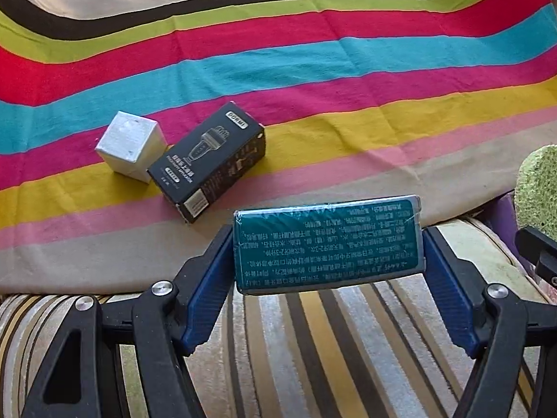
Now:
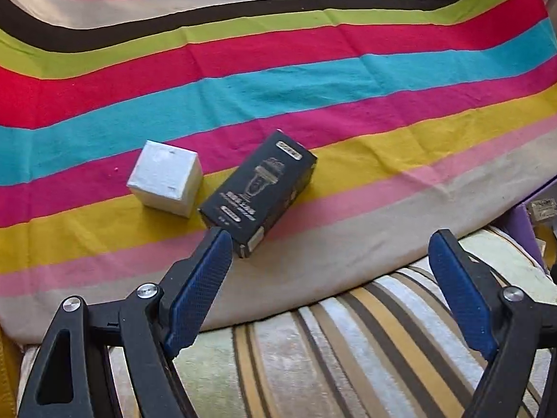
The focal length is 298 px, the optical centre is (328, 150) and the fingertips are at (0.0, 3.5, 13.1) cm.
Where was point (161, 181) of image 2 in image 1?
[122, 146]
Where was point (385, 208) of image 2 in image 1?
[342, 186]
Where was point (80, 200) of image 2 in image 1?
[63, 166]
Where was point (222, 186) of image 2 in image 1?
[170, 150]
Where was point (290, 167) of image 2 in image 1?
[234, 135]
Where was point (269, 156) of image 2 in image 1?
[218, 124]
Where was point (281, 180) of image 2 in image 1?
[224, 147]
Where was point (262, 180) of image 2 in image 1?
[205, 146]
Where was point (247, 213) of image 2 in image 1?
[186, 175]
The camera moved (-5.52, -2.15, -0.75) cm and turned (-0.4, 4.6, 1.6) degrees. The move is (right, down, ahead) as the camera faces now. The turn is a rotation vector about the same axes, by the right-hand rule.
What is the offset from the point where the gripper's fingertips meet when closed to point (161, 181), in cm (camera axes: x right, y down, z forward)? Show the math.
Match in image 1: (122, 146)
Lens distortion: too large to triangulate
Depth ≈ 18.1 cm
Right of the camera ≈ -11.5 cm
Down from the camera ≈ 2.1 cm
Offset = (right, down, depth) - fingertips = (-11.5, 2.1, 18.1) - (0.0, 3.5, 13.1) = (-11.5, -1.4, 5.0) cm
Between the fingers? no
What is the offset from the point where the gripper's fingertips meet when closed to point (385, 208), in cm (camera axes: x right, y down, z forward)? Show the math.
Match in image 1: (342, 186)
Lens distortion: small
With the camera's turn undone = (342, 186) rotated by (0.4, -4.6, -1.6) degrees = (319, 184)
Disparity in x = 319 - 385 = -66 px
Pixels from centre = 319 - 328 = -9 px
Depth = (focal length * move right - pixels from centre * move ahead) / disparity = (298 * (-5.52) - (-9) * (-0.75)) / (-66) = (-1644.96 - 6.75) / (-66) = -1651.71 / (-66) = 25.0 cm
Right of the camera ≈ 4.9 cm
Down from the camera ≈ 5.0 cm
Offset = (right, down, depth) - fingertips = (4.9, 5.0, 25.0) - (0.0, 3.5, 13.1) = (4.9, 1.5, 11.9) cm
Between the fingers? no
